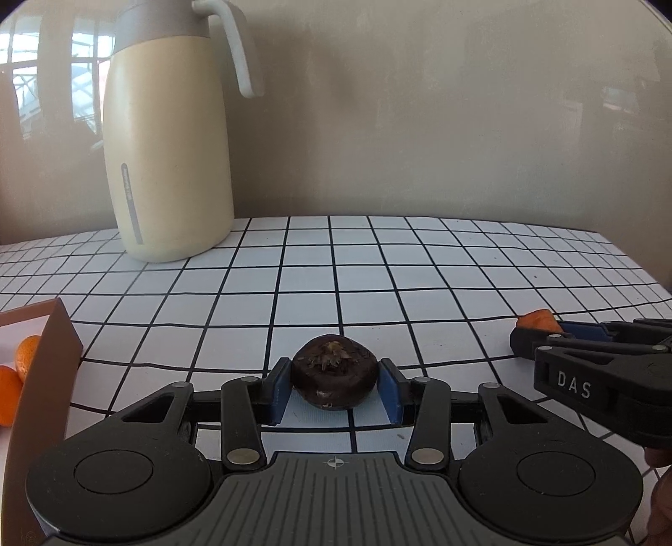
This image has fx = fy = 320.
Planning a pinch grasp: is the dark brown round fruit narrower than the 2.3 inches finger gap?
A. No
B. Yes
B
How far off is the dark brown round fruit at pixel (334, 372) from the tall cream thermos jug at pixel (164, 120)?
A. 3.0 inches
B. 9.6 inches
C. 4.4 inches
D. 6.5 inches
B
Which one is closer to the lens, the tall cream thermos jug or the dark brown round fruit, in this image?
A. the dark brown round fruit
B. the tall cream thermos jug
A
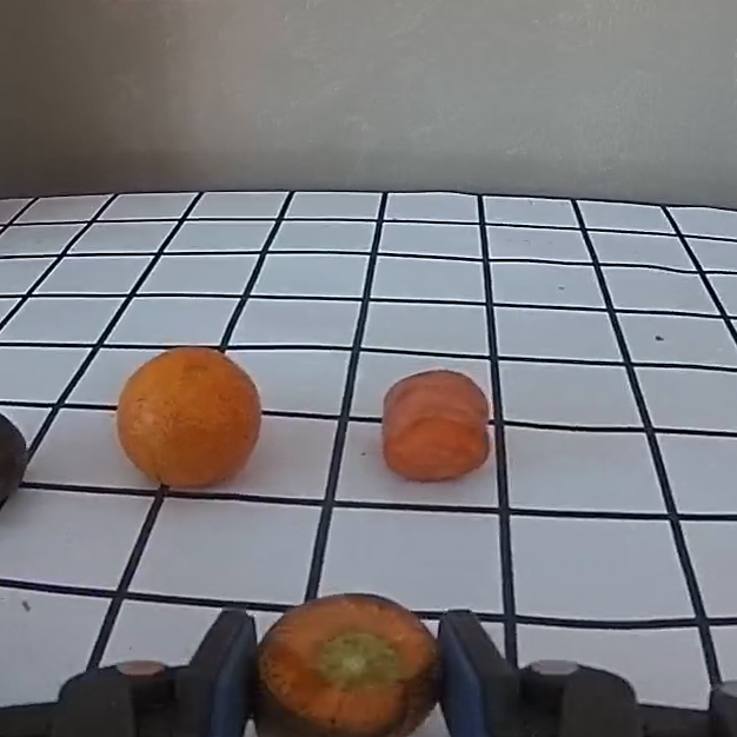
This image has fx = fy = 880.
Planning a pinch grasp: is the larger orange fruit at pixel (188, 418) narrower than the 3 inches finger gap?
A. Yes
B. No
A
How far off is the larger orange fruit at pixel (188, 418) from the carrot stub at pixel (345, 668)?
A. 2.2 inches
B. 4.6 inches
B
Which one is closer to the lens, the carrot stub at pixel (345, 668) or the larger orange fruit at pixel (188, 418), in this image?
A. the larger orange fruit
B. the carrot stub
B
